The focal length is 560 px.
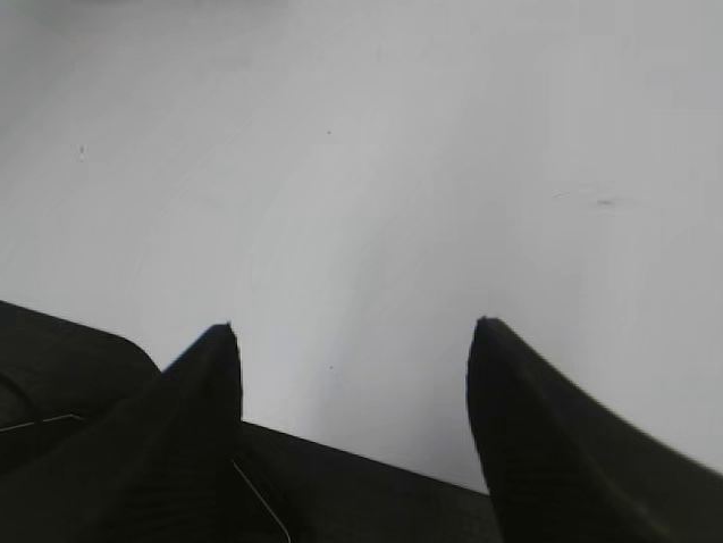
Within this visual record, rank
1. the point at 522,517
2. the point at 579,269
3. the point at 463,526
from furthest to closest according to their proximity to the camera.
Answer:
1. the point at 579,269
2. the point at 463,526
3. the point at 522,517

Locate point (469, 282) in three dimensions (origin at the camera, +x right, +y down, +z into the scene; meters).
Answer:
(0.062, 0.006, 0.321)

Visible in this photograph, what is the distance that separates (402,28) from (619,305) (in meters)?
0.219

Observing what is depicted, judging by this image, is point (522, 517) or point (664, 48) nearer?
point (522, 517)

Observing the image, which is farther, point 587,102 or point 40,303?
point 587,102

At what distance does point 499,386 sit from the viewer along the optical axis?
0.102 meters

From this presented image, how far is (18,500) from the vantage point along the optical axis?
62 mm

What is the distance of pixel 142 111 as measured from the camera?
34.2 cm

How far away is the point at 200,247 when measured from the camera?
32.1cm

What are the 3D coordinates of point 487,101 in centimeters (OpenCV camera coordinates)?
(8.0, -10.8, 35.1)

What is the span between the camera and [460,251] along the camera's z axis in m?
0.326

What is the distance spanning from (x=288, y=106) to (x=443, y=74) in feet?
0.332

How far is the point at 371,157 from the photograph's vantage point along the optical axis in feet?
1.113

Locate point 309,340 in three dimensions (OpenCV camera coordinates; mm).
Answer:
(-29, 38, 310)

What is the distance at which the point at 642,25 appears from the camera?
0.369 metres

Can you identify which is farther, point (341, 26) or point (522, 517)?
point (341, 26)

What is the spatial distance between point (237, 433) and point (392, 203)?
230mm

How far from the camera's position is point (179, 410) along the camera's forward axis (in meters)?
0.084

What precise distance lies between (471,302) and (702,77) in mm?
218

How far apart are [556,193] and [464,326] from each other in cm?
10.1

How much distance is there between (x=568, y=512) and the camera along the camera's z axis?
0.075m

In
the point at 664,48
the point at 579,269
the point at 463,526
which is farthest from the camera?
the point at 664,48

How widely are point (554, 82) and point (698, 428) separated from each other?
0.220m
